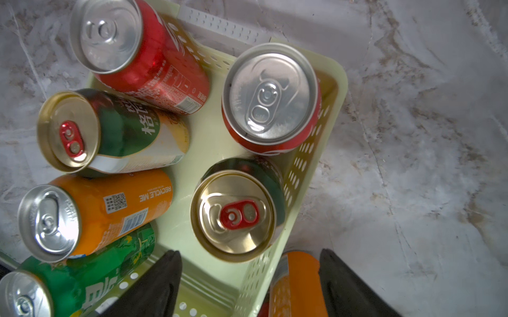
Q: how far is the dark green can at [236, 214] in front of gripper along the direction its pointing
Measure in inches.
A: approx. 0.8 inches
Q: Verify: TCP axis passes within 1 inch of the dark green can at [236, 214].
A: yes
